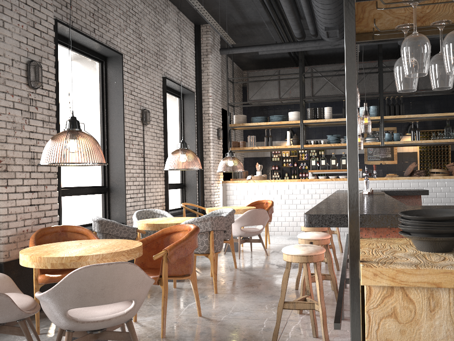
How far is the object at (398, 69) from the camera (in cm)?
183.2
